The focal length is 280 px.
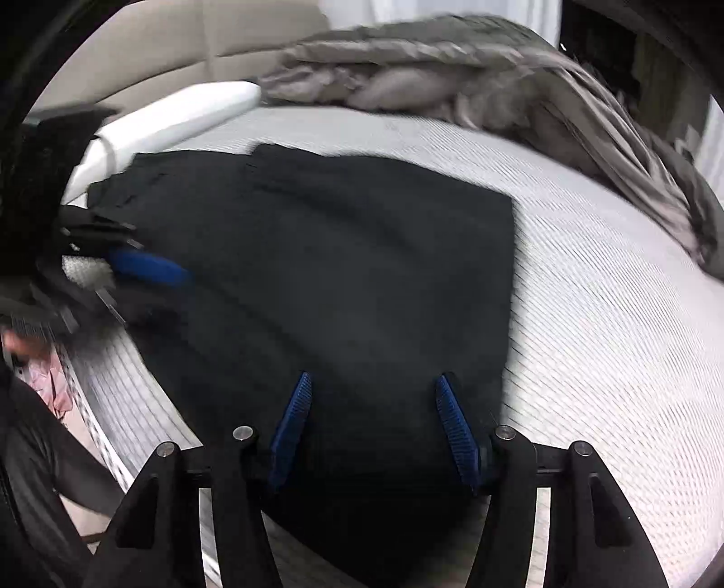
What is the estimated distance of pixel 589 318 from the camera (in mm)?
178

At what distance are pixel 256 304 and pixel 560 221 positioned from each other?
35.4 centimetres

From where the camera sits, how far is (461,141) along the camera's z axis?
0.442 m

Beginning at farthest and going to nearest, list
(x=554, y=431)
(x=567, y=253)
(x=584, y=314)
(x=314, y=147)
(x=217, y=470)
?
(x=314, y=147)
(x=567, y=253)
(x=584, y=314)
(x=554, y=431)
(x=217, y=470)

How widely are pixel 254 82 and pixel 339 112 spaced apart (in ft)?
1.118

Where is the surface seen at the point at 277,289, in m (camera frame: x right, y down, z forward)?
(-0.057, -0.010, 0.162)

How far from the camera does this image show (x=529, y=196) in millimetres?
318

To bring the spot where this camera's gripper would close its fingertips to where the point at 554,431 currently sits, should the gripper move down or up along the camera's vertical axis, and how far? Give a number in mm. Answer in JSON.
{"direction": "down", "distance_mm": 37}

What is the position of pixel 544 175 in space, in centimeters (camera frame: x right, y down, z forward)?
(31.4, -23.6, 38.8)

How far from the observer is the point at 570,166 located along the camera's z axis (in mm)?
474

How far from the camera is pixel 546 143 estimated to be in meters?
0.482

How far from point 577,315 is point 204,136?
0.767 metres

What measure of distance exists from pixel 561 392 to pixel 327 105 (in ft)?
2.532

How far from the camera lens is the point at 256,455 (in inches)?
2.62

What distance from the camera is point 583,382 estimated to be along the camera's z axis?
142 mm

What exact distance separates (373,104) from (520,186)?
0.412m

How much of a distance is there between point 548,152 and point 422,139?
1.164 ft

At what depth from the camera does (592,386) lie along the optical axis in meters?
0.139

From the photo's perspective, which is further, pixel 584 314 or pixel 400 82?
pixel 400 82

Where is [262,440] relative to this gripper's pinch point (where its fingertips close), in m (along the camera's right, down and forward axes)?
(-0.035, 0.005, -0.056)

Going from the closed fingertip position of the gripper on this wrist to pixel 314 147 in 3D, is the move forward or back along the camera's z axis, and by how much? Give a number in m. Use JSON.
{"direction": "forward", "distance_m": 0.251}

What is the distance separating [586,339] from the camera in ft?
0.540

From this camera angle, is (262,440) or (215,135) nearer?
(262,440)

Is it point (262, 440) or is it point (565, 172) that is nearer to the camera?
point (262, 440)

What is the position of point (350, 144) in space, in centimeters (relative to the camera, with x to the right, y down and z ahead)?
(-3.3, -26.0, 39.1)

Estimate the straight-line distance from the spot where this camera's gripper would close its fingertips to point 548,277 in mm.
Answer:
181

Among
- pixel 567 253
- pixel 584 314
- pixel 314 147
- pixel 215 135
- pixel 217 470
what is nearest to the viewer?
pixel 217 470
